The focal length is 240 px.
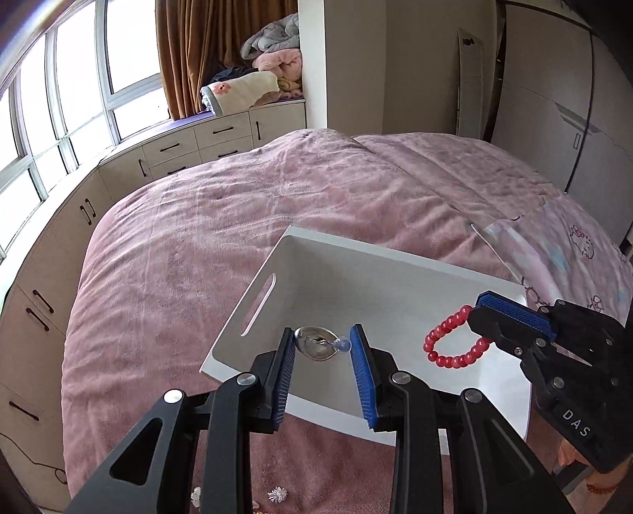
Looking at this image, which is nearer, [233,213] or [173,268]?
[173,268]

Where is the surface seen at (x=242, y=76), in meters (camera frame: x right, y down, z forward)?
(-0.462, -1.192, 1.059)

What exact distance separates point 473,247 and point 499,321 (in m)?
0.266

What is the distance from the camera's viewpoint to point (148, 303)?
317 millimetres

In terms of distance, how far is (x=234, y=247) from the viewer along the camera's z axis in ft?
1.264

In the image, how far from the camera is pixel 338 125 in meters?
1.195

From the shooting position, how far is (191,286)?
34.0 centimetres

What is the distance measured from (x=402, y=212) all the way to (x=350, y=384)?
28.0 cm

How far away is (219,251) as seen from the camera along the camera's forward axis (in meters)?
0.380

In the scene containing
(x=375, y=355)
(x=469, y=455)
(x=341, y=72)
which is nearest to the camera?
(x=469, y=455)

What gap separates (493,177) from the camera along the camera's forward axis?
627 mm

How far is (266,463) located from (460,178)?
789mm

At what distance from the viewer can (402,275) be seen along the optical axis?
0.821 feet

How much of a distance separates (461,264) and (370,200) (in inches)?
7.60

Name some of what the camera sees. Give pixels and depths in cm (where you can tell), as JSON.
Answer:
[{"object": "pink bed", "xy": [237, 222], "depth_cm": 43.9}, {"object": "white bin", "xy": [396, 277], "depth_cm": 25.6}, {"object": "bracelet", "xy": [455, 344]}]

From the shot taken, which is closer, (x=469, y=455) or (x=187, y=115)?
(x=469, y=455)

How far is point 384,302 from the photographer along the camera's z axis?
0.976ft

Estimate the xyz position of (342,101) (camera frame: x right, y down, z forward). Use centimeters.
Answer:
(12.7, -94.5, 109.2)
